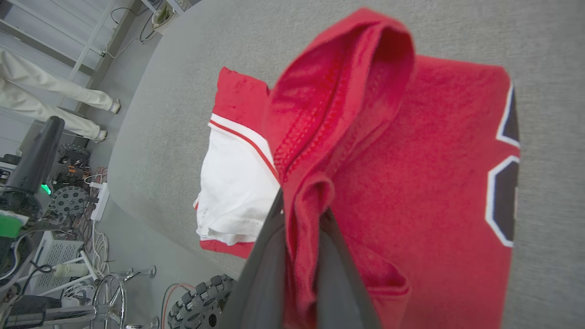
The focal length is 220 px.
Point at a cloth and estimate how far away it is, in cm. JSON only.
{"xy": [411, 151], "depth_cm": 15.2}
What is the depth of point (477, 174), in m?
0.133
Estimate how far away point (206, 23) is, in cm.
41.0
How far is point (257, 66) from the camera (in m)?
0.278
